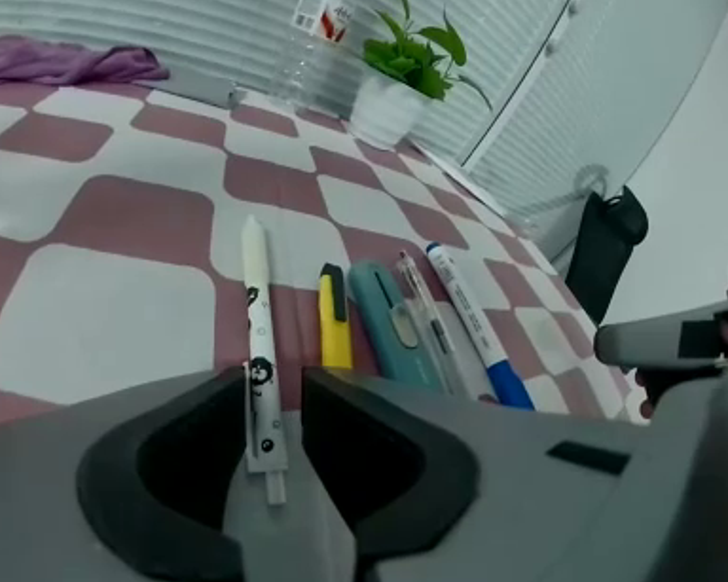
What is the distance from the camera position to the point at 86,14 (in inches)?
5.66

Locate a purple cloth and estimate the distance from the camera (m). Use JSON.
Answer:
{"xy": [59, 61], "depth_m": 0.116}

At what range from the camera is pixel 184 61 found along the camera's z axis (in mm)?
273

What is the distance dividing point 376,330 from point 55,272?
16.0cm

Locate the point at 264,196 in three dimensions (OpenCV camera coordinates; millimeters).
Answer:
(-71, -68, 190)

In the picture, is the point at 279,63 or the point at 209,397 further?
the point at 279,63

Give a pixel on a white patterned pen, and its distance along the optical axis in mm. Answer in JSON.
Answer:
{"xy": [258, 313], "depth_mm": 125}

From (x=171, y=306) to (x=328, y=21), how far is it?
1.162ft

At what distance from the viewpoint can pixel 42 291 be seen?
2.84 inches

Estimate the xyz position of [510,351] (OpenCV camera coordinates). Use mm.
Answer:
(119, 51, 238)

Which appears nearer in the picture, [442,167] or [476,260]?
[476,260]

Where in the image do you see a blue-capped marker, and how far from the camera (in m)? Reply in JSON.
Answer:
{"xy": [474, 321], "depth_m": 0.211}

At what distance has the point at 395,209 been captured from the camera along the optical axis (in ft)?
0.94

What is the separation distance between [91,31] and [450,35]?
1.648 ft

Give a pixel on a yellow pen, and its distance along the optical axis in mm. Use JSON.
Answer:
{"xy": [334, 317], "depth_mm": 143}

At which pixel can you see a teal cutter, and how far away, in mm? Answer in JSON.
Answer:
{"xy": [382, 317], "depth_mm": 160}

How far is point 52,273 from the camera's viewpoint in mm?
77

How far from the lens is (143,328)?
0.313 ft

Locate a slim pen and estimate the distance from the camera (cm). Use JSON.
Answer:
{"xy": [427, 313], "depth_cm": 19.8}

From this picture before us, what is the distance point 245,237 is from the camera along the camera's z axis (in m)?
0.15

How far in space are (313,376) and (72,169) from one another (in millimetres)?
187

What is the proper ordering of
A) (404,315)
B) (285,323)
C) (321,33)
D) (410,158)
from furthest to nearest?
(410,158), (321,33), (404,315), (285,323)

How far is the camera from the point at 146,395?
0.07 m
